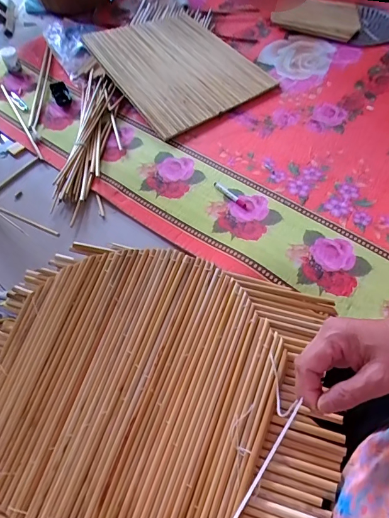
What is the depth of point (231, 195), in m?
0.966
